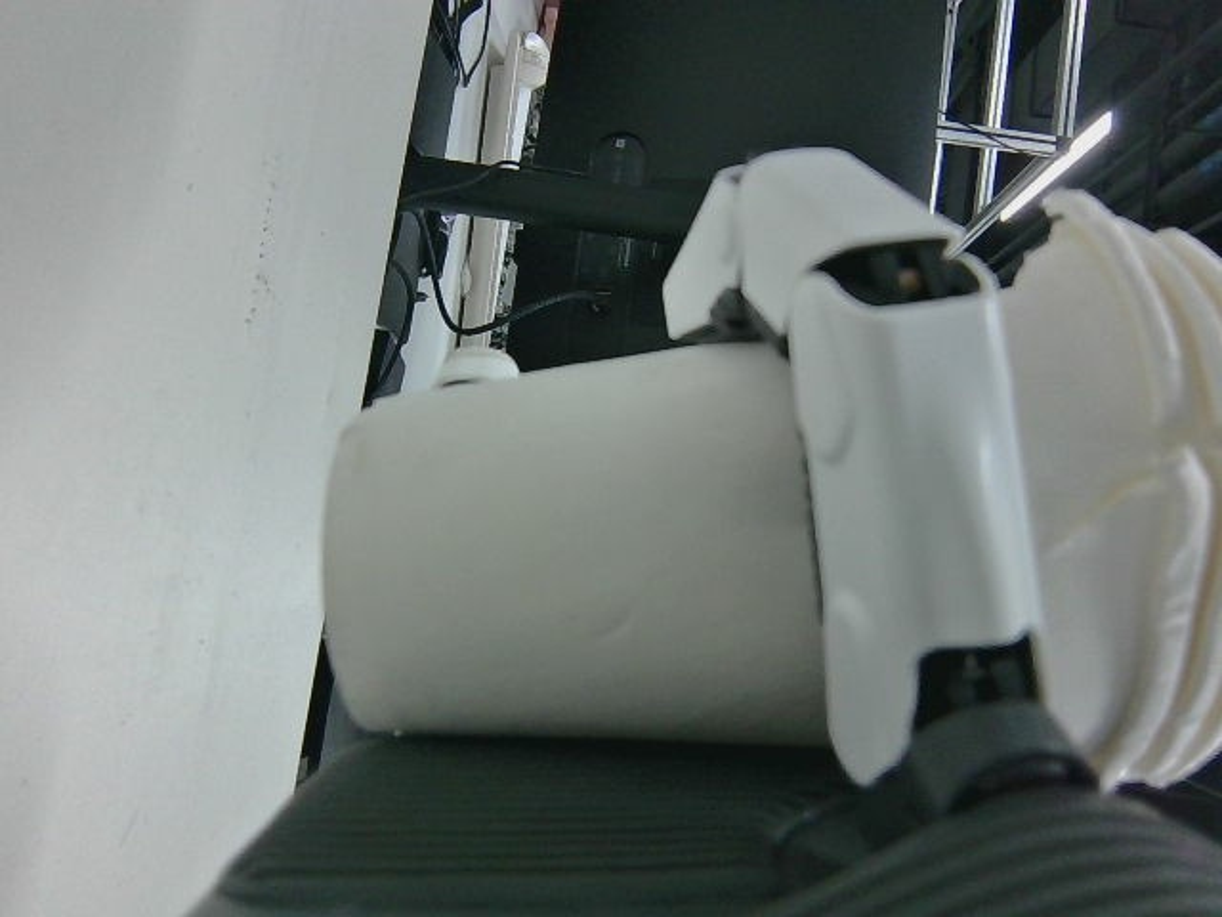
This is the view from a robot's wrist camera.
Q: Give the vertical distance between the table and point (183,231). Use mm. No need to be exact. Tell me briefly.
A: Its height is 0 millimetres.
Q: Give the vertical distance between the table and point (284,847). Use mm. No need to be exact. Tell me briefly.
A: It's 125 millimetres up.
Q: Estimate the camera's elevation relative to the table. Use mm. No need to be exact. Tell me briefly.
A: The camera is at 153 millimetres.
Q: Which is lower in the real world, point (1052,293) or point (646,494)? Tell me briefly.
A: Point (646,494) is lower.
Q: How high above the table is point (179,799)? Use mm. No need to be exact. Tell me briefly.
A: Its height is 0 millimetres.
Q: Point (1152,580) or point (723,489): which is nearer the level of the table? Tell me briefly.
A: Point (723,489) is lower.
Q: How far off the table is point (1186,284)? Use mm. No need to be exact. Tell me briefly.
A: Its height is 203 millimetres.
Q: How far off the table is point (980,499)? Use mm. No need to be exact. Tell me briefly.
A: It's 179 millimetres up.
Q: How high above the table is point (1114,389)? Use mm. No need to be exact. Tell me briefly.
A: Its height is 197 millimetres.
